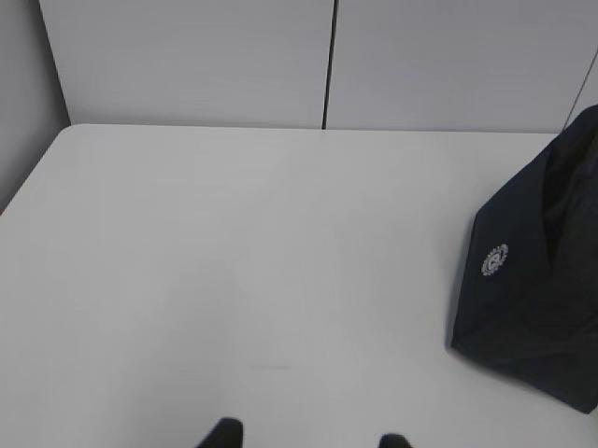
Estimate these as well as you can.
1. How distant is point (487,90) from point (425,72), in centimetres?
9.6
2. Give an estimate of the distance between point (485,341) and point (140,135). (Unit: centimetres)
49.2
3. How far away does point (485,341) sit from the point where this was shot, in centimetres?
38.3
